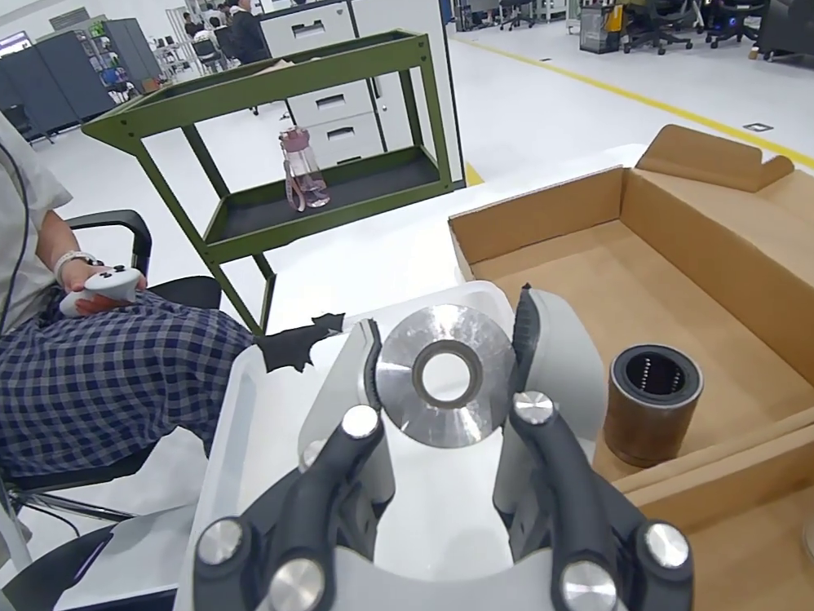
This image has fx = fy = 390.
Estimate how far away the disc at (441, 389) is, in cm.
11.4
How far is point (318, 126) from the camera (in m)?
1.95
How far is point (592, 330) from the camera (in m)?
0.35
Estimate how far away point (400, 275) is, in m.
0.48
